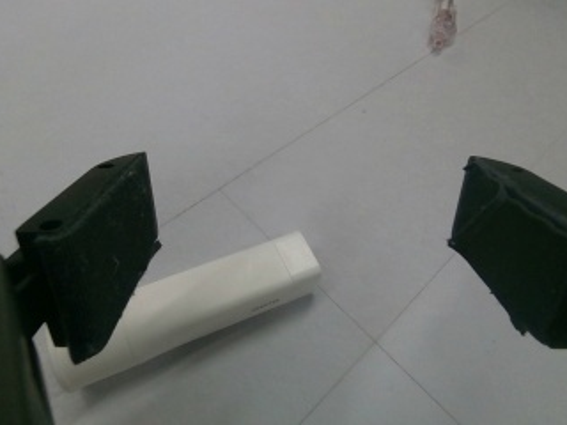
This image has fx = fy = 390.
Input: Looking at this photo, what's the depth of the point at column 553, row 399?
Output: 5.4 in
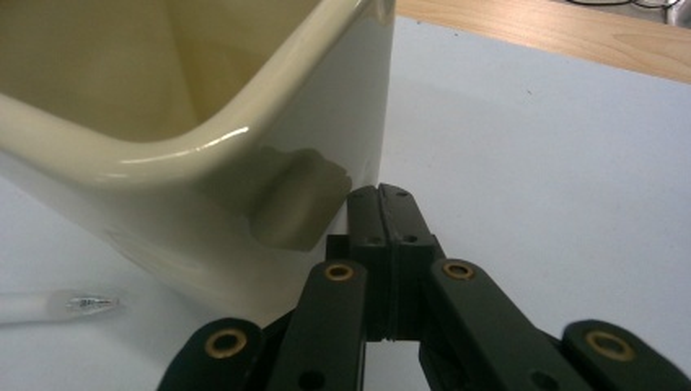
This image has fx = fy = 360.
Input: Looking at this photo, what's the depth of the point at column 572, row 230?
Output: 6.1 in
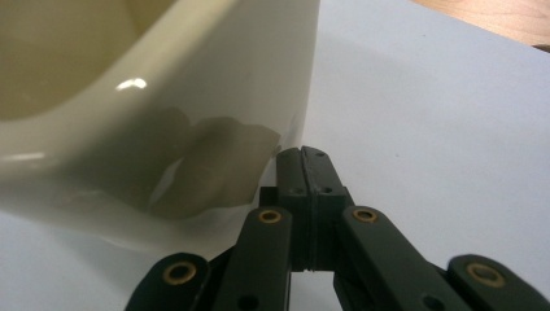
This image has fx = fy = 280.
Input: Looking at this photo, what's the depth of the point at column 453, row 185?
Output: 5.3 in
